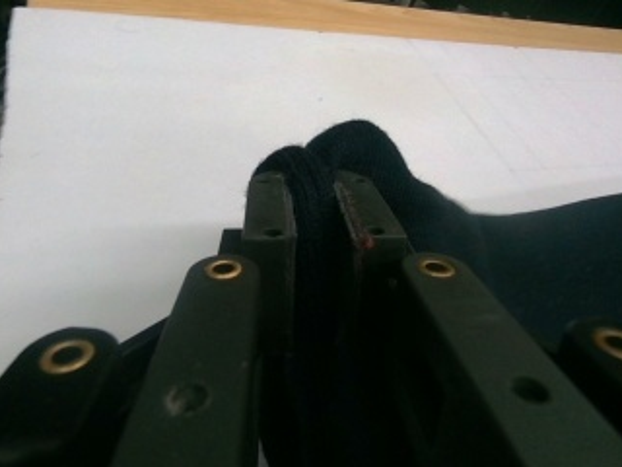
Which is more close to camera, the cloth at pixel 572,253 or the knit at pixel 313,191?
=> The knit.
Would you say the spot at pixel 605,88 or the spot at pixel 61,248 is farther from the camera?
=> The spot at pixel 605,88.
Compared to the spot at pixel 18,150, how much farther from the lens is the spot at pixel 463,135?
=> Roughly 0.100 meters.
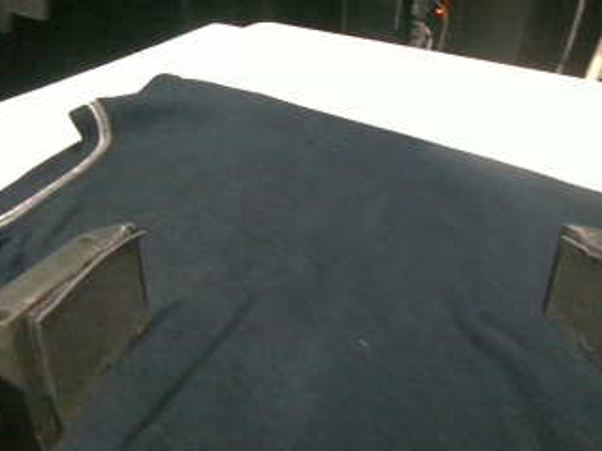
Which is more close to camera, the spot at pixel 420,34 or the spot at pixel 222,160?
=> The spot at pixel 222,160.
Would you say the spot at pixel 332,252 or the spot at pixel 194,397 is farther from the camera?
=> The spot at pixel 332,252.
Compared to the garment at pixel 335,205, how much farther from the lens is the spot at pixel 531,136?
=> Roughly 0.064 meters.
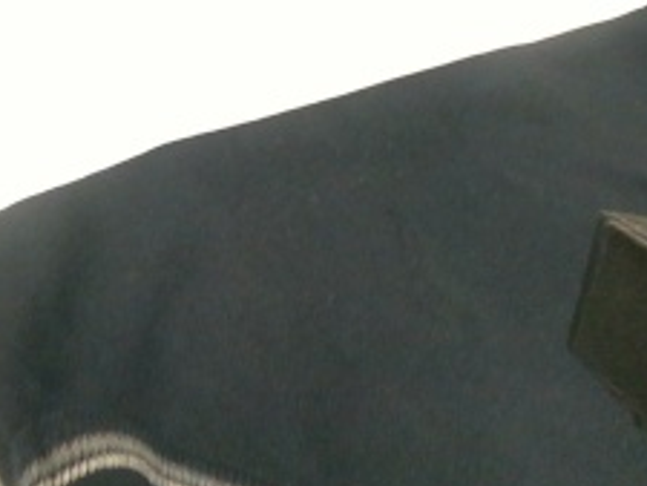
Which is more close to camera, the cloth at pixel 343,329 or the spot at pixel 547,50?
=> The cloth at pixel 343,329.
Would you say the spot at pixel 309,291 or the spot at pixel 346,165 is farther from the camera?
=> The spot at pixel 346,165.
